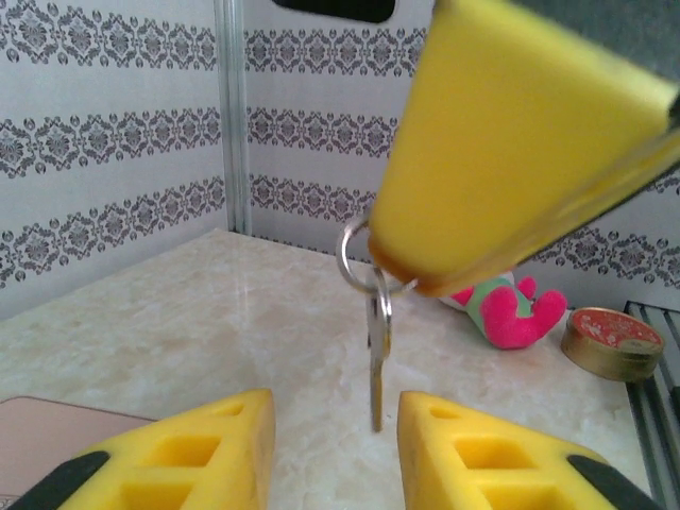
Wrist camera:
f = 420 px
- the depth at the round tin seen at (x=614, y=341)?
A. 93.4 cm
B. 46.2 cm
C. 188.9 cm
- B
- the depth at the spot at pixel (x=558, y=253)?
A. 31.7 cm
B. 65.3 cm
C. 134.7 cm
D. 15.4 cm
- B
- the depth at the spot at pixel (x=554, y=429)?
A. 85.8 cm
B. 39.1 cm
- B
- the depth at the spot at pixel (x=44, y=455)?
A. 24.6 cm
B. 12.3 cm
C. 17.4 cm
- A
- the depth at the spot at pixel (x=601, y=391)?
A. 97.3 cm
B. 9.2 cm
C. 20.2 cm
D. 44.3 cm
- D
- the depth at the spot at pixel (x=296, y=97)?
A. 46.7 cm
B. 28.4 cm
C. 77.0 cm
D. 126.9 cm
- C
